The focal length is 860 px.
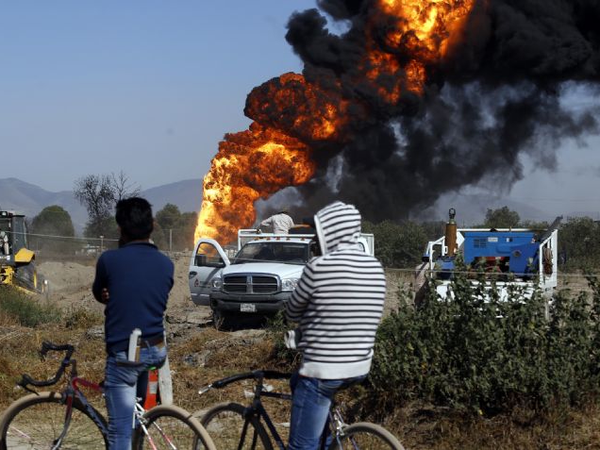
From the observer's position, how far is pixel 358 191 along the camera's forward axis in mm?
36061

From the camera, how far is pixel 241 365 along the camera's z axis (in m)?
12.3

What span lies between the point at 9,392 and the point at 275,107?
78.9 ft

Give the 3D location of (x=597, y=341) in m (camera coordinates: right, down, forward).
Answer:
(2.85, 1.11, 8.27)

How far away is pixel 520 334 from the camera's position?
319 inches

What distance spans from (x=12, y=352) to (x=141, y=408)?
967cm

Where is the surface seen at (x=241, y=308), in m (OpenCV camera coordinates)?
(-1.11, 1.57, 16.24)

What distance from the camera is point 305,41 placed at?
35192mm

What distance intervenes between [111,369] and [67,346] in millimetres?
686

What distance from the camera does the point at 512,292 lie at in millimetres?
8398

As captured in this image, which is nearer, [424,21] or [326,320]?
[326,320]

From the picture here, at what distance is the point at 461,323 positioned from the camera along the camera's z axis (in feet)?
27.8

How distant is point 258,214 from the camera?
3751 cm

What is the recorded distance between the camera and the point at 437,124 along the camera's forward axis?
113 feet

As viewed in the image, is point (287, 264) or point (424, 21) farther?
point (424, 21)

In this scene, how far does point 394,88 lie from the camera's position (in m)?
33.4

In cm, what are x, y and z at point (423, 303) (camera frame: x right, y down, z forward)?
(134, 85, 937)

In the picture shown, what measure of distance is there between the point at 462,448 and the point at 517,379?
31.4 inches

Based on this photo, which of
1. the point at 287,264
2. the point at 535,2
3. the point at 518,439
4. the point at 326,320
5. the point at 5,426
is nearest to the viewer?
the point at 326,320

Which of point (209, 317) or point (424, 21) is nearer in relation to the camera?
point (209, 317)

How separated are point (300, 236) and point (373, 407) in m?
8.79

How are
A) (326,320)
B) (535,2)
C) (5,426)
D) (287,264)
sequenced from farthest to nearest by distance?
(535,2)
(287,264)
(5,426)
(326,320)

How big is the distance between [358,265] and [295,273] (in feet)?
37.8
